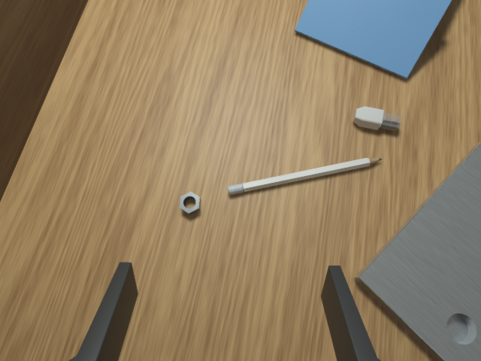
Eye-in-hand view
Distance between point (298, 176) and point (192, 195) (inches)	4
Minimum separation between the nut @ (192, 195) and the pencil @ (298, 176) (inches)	1
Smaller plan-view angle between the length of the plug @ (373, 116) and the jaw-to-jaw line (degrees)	14
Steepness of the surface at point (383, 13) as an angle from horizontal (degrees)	30
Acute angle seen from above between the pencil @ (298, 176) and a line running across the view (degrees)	11
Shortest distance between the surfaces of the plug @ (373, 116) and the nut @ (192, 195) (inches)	6
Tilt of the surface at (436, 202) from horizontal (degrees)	0
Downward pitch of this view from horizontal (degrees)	72
